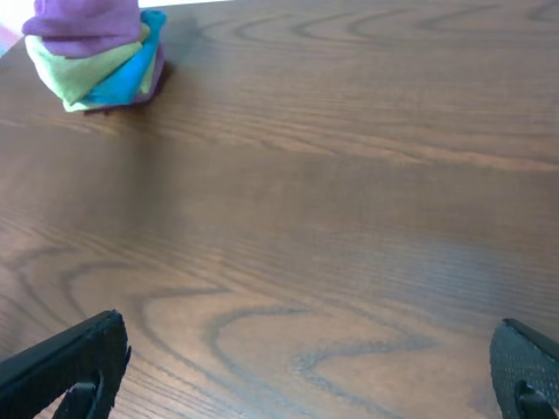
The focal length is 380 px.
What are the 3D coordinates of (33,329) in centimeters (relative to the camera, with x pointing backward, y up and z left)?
(-42.7, -13.1, 26.7)

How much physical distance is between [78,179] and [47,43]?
208 mm

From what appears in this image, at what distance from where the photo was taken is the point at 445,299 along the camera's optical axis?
1.011 ft

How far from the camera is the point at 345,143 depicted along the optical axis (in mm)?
435

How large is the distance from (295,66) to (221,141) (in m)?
0.158

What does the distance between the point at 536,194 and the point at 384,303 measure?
6.85 inches

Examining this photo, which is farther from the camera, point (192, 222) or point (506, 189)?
point (192, 222)

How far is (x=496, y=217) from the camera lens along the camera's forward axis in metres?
0.332

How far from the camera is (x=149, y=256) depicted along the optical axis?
433 mm

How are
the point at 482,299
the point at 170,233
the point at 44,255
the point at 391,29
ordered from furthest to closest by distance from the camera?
the point at 391,29
the point at 44,255
the point at 170,233
the point at 482,299

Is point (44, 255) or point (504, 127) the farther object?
point (44, 255)

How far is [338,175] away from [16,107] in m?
0.646

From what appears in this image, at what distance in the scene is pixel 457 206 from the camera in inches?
13.76

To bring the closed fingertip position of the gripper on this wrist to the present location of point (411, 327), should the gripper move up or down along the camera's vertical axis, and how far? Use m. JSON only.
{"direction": "down", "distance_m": 0.063}

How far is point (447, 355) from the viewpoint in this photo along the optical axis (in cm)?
28.6

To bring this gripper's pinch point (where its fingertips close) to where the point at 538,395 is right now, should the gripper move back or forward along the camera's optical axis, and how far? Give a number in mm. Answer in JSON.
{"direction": "back", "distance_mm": 19}

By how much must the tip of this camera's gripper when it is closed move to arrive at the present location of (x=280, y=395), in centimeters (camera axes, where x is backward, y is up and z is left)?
(-21.5, -11.8, 0.6)

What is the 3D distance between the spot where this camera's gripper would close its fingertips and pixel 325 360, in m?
0.239

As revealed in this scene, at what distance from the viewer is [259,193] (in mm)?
434

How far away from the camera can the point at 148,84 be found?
1.949ft

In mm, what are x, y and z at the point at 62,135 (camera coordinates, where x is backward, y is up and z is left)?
(-622, 118, 344)

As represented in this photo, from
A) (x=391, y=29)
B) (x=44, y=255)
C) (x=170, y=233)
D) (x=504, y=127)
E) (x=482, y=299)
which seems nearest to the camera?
(x=482, y=299)

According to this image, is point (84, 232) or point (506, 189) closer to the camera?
point (506, 189)

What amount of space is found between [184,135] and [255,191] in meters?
0.162

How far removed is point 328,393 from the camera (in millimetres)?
299

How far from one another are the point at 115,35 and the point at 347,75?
336 mm

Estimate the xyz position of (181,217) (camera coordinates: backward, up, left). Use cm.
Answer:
(-45.1, -0.9, 11.4)
